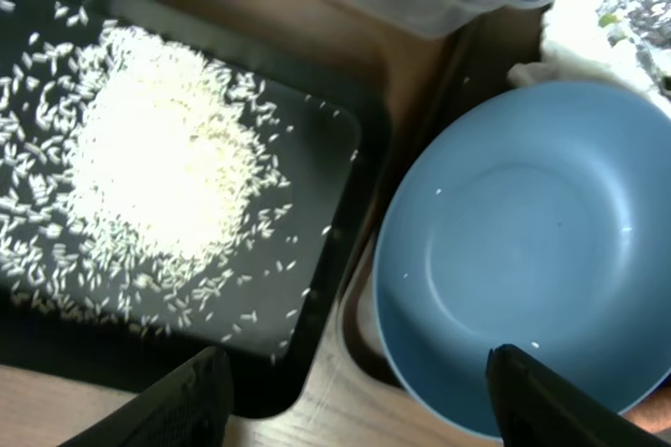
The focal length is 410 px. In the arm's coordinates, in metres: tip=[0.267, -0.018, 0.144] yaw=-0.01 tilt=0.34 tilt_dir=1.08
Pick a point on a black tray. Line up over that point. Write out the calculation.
Black tray: at (98, 354)
Where the gripper would land: (314, 241)
Error right in the picture ≈ -0.122 m
Error up in the picture ≈ -0.061 m
Picture right, in the arm's axes = (cos(yaw), sin(yaw)) = (cos(-0.01), sin(-0.01)) = (1.000, -0.010)
Picture up, in the arm's axes = (-sin(yaw), cos(yaw)) = (0.010, 1.000)
Move = error right * picture right + error up * picture up = -0.122 * (1.000, -0.010) + (-0.061) * (0.010, 1.000) = (-0.123, -0.060) m
Target = tip + move = (0.267, -0.018) + (-0.123, -0.060) = (0.144, -0.078) m
Length of the move = sqrt((-0.123)^2 + (-0.060)^2) = 0.137 m
Lined up already (within 0.02 m)? 0.137 >= 0.02, so no
